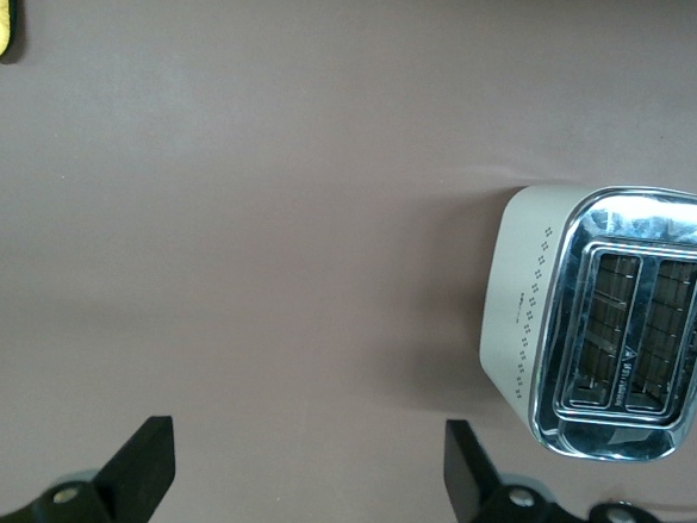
- Report the point-to-point distance between the point at (x=369, y=25) and the point at (x=57, y=394). Report lengths in m. Number only.
= 0.596
- For this image, determine the depth of the point at (x=30, y=192). Report lengths in m. Number only.
= 0.539
- Find the distance between the point at (x=423, y=249) and the point at (x=30, y=192). Report lengths in m. Number only.
= 0.475
- what is distance of the point at (x=423, y=249) to the camera
Report lengths in m. Number only.
= 0.562
- Range to the point at (x=57, y=394)? Report lengths in m. Number only.
= 0.584
- How far off is the point at (x=225, y=178) from whoever took this picture? Report lengths in m. Number only.
= 0.542
- I want to know how far the point at (x=126, y=415) is from the camera. Report lengths in m. Number only.
= 0.591
- The point at (x=369, y=25) is how far from the camera? Report lengths in m. Number only.
= 0.516
